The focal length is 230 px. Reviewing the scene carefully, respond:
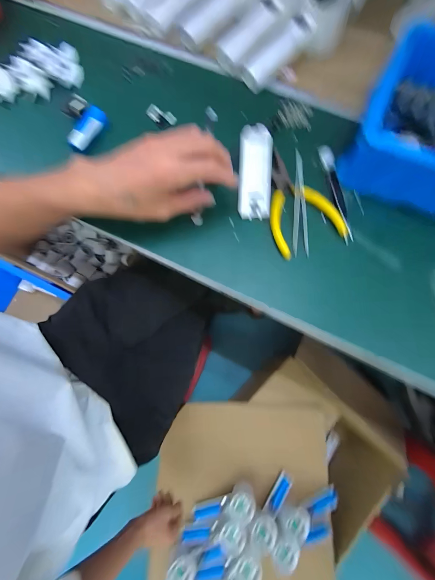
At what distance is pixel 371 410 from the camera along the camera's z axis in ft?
2.454

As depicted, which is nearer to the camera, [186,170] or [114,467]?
[186,170]

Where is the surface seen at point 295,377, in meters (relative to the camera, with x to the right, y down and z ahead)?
(0.222, 0.250, 0.642)

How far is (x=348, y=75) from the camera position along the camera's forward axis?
35.1 centimetres

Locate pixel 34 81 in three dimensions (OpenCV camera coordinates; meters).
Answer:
(-0.275, -0.313, 0.339)

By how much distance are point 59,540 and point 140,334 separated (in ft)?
0.895

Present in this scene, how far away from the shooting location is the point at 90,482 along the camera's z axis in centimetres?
32.0

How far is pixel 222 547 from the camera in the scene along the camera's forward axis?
0.541 meters

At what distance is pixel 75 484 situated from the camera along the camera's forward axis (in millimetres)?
304

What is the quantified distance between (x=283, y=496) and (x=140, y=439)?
444 millimetres

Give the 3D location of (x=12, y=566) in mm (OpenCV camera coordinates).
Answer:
(-160, 215, 175)

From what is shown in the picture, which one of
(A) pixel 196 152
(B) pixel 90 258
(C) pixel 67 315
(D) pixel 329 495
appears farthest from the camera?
(B) pixel 90 258

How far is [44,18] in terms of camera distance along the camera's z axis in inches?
15.07

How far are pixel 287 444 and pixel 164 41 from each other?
993 mm

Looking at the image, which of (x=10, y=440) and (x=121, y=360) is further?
(x=121, y=360)

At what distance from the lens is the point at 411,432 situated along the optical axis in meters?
0.731

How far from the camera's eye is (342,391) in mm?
813

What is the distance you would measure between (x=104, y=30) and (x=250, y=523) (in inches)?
40.66

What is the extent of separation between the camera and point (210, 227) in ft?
0.977

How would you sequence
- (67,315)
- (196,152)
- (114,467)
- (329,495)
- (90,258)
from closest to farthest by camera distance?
1. (196,152)
2. (114,467)
3. (67,315)
4. (329,495)
5. (90,258)

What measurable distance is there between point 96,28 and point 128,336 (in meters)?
0.516

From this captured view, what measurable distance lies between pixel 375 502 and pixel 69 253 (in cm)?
131.0

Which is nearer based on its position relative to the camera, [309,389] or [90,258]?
[309,389]
